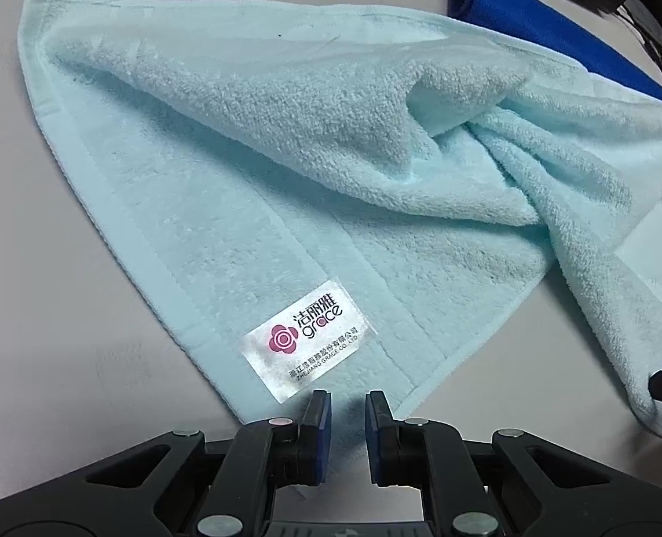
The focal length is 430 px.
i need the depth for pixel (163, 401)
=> I'd estimate 0.154 metres.
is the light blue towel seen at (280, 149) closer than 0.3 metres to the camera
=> Yep
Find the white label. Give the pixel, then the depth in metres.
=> (308, 346), 0.173 metres
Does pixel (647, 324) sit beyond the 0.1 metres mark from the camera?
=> Yep
